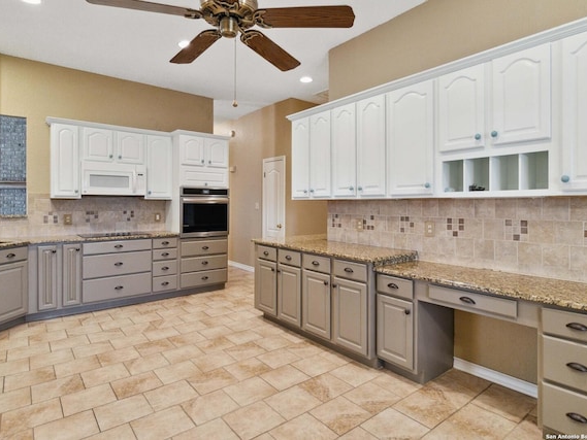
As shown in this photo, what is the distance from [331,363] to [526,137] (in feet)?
7.20

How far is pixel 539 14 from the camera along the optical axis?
2.37 metres

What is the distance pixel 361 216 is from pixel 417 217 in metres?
0.67

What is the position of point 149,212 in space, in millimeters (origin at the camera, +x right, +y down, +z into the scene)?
(-2129, -108, 5301)

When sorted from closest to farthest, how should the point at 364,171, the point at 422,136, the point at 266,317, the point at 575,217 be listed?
the point at 575,217
the point at 422,136
the point at 364,171
the point at 266,317

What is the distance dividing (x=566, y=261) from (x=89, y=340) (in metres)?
4.06

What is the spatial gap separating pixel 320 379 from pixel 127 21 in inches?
148

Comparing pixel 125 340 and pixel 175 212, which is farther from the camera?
pixel 175 212

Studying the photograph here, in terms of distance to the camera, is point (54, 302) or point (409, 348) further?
point (54, 302)

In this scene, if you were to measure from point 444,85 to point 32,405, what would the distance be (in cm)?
359

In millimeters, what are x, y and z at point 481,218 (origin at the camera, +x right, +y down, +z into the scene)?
(1433, -8, 2649)

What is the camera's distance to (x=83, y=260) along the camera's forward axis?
429 cm

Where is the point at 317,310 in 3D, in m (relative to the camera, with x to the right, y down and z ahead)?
(0.22, 0.83, 3.24)

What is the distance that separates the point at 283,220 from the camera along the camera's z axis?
19.8 ft

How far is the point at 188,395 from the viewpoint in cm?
249

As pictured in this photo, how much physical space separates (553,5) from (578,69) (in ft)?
2.39

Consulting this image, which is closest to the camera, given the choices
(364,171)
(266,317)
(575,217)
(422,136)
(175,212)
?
(575,217)

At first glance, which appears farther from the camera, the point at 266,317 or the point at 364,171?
the point at 266,317

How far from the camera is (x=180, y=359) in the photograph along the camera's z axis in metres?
3.07

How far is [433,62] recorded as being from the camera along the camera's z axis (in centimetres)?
301

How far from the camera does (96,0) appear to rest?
6.15 ft

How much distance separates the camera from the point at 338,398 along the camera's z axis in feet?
7.95

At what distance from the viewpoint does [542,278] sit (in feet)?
7.46
